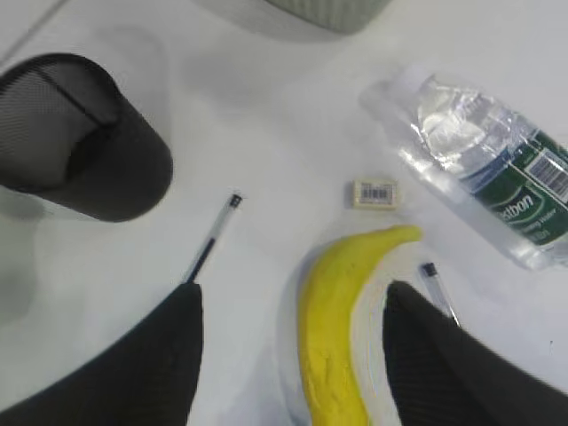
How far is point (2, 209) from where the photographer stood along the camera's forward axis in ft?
1.091

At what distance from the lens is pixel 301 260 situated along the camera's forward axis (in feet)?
1.043

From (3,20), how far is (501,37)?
1.353 feet

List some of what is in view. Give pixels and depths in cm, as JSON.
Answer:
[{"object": "eraser", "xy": [374, 192], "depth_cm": 31.8}, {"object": "banana", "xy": [342, 319], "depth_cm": 27.6}]

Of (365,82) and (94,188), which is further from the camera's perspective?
(365,82)

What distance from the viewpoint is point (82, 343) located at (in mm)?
309

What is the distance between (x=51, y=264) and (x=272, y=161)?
18.0 cm

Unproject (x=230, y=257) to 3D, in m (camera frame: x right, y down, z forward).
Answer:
(-0.039, 0.043, 0.320)

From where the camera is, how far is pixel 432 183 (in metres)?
0.329

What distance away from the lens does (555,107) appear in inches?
13.38

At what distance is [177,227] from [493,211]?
0.224 metres

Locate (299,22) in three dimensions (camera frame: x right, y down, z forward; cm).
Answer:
(1.3, -14.6, 36.3)

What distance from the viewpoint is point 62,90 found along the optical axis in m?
0.278

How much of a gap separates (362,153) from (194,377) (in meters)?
0.251

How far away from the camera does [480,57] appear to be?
1.153 ft

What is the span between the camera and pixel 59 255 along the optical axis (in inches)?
12.75

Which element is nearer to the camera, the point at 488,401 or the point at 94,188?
the point at 488,401

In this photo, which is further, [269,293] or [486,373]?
[269,293]
